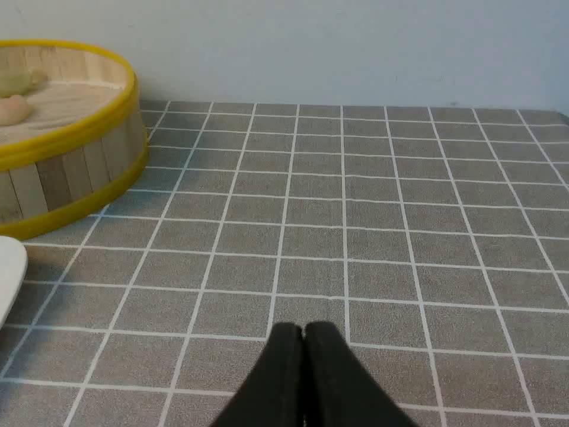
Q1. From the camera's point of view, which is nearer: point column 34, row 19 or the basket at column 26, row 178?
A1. The basket at column 26, row 178, it seems.

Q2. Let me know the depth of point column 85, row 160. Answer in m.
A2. The camera is 0.404 meters from point column 85, row 160.

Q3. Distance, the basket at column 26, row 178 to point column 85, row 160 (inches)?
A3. Around 1.7 inches.

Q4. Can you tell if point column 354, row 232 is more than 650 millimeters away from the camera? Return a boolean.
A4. False

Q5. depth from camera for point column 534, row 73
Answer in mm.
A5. Around 556 millimeters.

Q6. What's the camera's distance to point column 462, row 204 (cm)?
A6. I'd estimate 43.3 centimeters.

